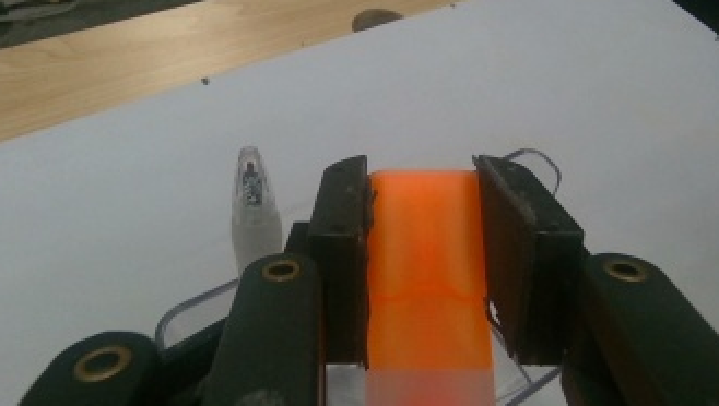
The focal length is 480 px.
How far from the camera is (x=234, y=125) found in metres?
0.280

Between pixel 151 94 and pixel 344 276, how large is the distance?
11.13 inches

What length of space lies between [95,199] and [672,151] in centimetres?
35.2

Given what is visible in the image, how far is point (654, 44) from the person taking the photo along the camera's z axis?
37.3 centimetres

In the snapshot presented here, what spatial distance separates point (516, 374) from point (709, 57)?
32.9 cm

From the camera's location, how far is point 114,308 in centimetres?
21.6

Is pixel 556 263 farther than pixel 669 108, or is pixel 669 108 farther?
pixel 669 108

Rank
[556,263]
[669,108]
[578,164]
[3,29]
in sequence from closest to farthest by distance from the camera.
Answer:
1. [556,263]
2. [578,164]
3. [669,108]
4. [3,29]

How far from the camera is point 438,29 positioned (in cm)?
35.1

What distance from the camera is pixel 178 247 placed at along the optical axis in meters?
0.235

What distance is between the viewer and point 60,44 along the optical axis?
0.328m

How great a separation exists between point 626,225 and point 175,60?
31.2cm

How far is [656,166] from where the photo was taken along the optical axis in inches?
11.83

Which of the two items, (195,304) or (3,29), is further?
(3,29)

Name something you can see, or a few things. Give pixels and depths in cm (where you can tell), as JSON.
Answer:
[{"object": "white pen", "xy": [252, 208], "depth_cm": 10.6}, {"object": "orange highlighter", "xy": [425, 256]}]

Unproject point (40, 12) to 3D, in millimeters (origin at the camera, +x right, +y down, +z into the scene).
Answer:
(-877, -527, 1308)

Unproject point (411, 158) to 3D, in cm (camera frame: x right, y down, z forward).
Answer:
(3.1, -2.7, 28.2)

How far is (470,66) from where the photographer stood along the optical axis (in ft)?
1.092
